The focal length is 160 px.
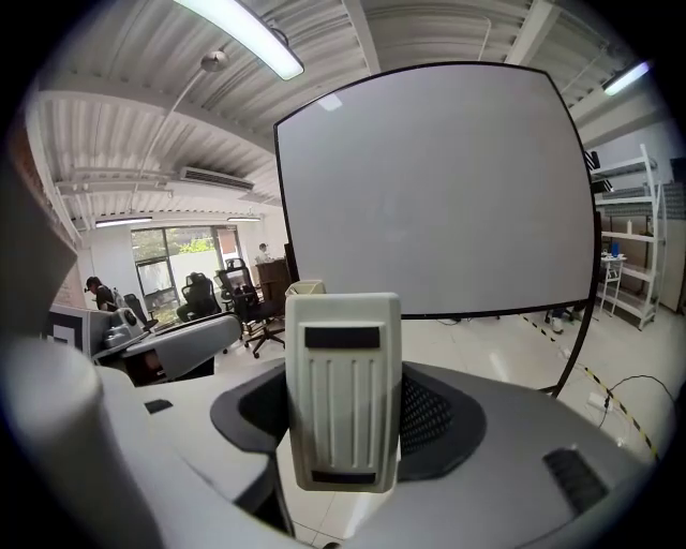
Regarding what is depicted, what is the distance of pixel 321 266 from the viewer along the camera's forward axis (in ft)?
2.00

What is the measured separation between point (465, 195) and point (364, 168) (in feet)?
1.01

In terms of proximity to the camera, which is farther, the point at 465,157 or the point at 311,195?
the point at 311,195

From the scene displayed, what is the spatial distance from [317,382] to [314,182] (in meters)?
0.61

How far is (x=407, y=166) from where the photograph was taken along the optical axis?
40.5 centimetres

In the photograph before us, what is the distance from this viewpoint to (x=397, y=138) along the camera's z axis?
0.39 m

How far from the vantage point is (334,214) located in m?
0.54

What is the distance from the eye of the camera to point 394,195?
44.1cm

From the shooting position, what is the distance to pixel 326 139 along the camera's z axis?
475 millimetres

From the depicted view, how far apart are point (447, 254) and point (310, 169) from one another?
54.7cm

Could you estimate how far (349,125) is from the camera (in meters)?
0.43

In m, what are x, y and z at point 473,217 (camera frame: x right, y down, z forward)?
(0.360, -0.160, 0.369)

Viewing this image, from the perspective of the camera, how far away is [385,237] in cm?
48.3

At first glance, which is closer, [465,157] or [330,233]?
[465,157]

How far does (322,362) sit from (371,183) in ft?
1.68

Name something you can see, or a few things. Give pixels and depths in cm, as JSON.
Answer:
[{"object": "white ribbed eraser", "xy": [341, 391], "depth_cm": 6.8}]

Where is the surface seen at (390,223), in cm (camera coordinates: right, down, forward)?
(14.0, -15.4, 46.6)
